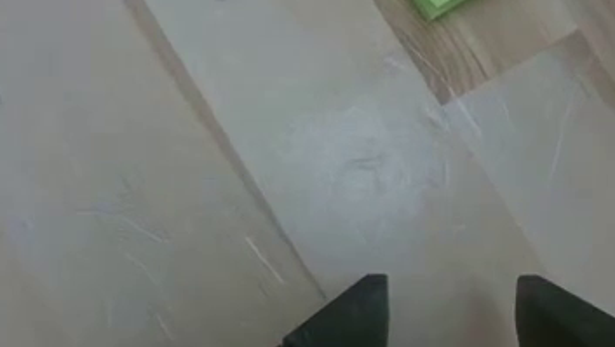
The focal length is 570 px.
**Estimate the camera's range to the point at <450, 133>. In inches, please.**
4.8 in

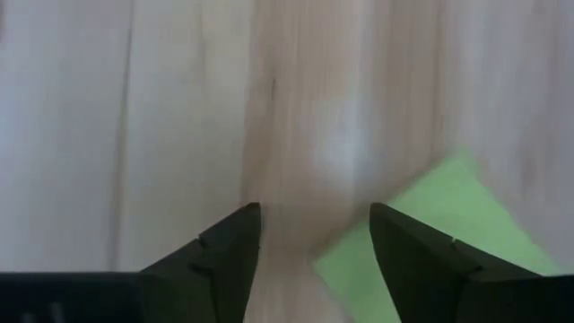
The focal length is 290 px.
**Estimate the camera's range to the point at <439, 91>. In inches, please.**
4.3 in

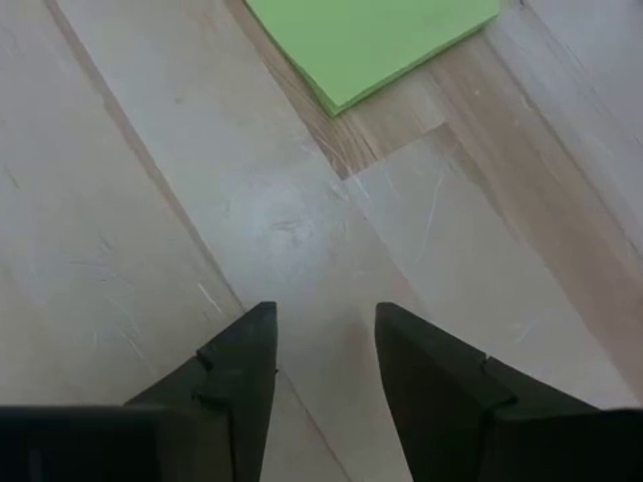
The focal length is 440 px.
**Estimate the camera's range to the point at <500, 208>. In inches, please.**
5.6 in

